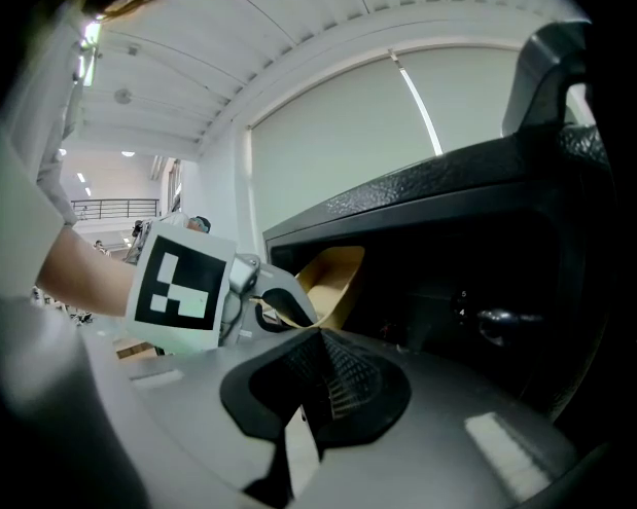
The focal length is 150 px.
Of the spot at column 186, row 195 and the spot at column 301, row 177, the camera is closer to the spot at column 301, row 177.
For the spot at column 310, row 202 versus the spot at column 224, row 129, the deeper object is the spot at column 224, row 129.
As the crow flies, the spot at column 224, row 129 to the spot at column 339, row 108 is 1.5 metres.
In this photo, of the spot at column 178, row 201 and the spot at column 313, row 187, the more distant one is the spot at column 178, row 201.
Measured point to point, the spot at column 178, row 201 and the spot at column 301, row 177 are 4.4 metres apart.
